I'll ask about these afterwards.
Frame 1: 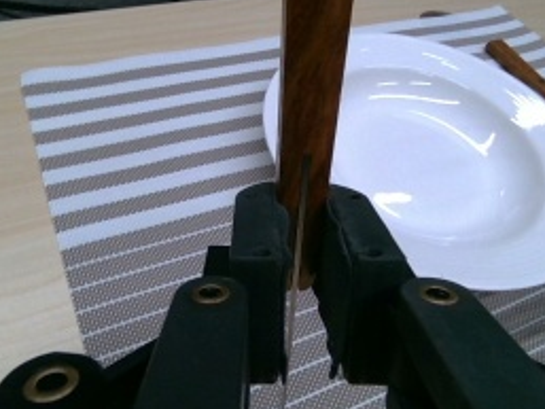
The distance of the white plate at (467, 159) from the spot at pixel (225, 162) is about 163 millimeters.
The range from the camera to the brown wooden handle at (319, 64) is 78 millimeters.
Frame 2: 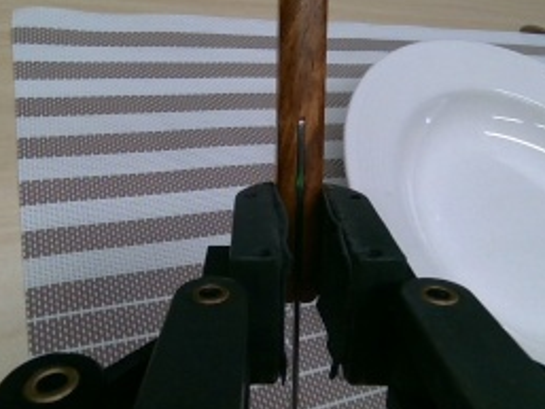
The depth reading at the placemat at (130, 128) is 209 millimeters.
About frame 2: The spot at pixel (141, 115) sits 214 millimeters from the camera.
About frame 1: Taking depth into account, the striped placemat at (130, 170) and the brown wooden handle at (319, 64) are 221 millimeters apart.
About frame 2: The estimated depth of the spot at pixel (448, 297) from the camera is 72 millimeters.
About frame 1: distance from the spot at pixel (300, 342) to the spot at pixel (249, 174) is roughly 109 millimeters
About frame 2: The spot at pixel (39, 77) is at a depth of 210 millimeters.
